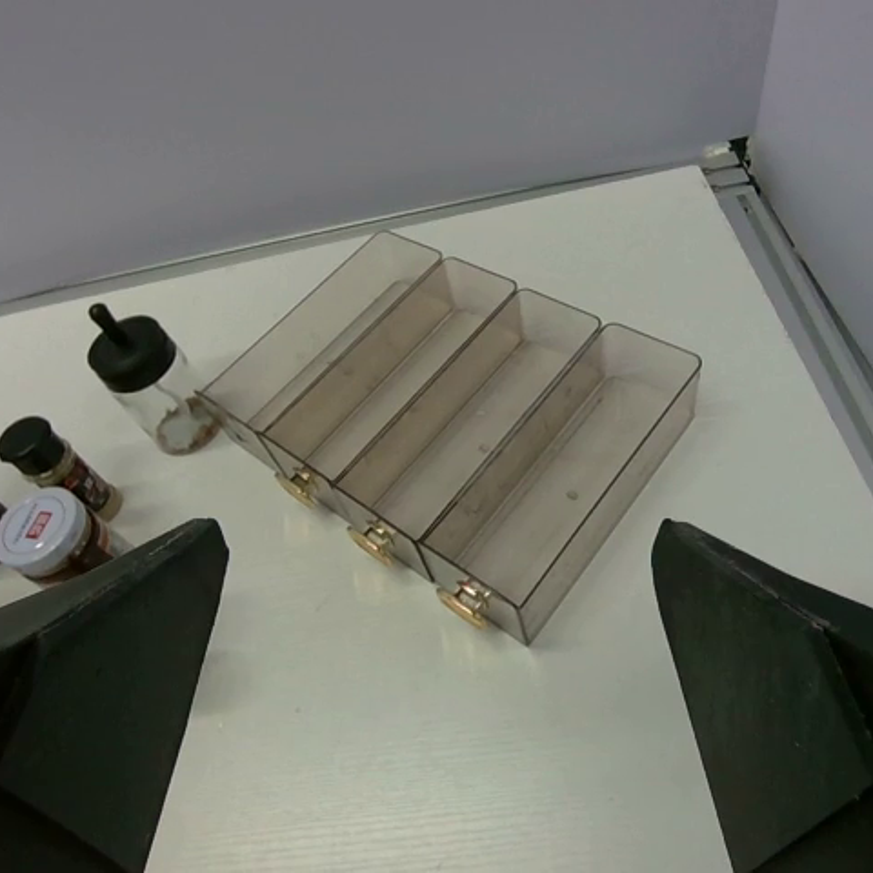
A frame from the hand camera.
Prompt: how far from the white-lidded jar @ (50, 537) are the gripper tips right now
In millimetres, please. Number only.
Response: 410

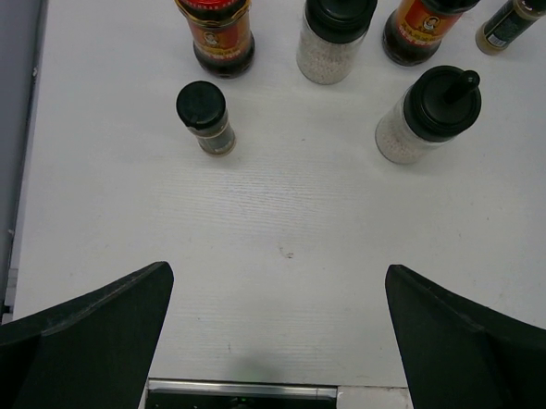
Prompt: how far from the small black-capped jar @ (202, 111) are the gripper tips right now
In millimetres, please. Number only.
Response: 192

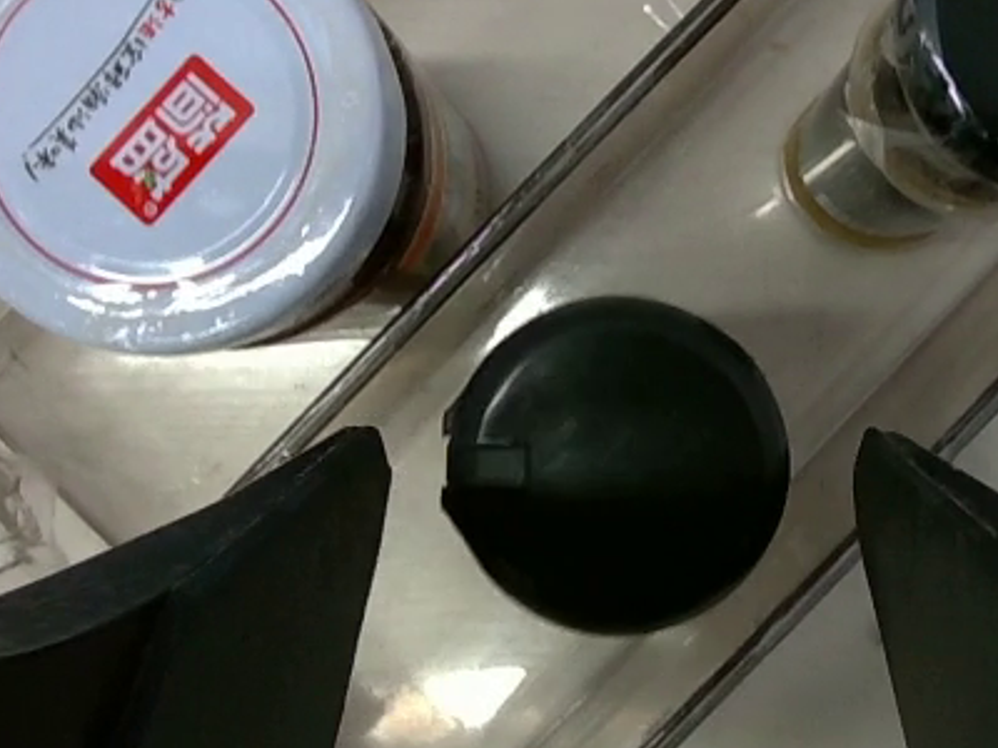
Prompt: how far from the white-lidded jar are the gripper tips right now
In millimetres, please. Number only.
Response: 73

